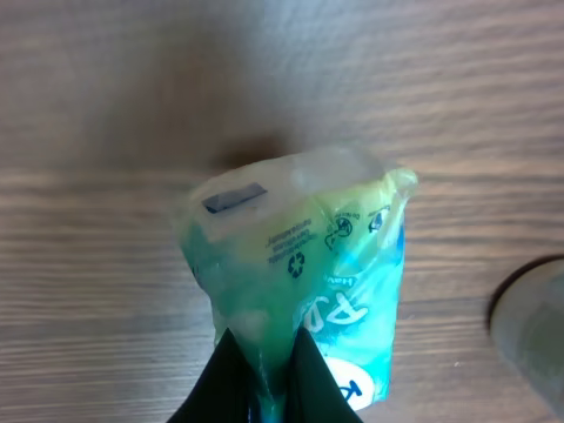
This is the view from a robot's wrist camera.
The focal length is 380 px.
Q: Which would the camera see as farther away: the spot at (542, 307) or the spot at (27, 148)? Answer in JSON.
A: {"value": "spot at (542, 307)"}
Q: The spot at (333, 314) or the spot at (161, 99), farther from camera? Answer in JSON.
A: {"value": "spot at (161, 99)"}
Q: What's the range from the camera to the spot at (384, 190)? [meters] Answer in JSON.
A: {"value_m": 0.083}
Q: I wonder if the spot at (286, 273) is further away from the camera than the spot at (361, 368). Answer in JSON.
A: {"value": false}
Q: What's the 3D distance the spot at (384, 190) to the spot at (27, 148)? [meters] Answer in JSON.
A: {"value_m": 0.143}
